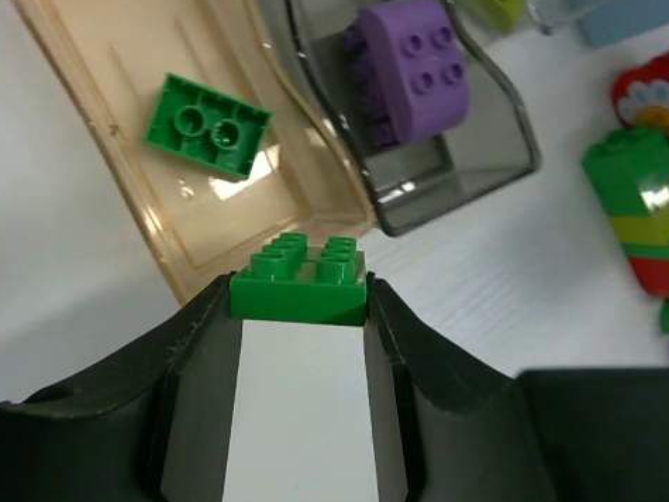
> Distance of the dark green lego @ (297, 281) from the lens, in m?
0.129 m
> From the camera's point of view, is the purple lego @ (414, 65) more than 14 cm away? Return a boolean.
true
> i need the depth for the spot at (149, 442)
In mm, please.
71 mm
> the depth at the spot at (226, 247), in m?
0.262 m
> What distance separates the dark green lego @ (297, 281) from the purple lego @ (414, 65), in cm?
13.6 cm
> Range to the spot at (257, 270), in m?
0.132 m
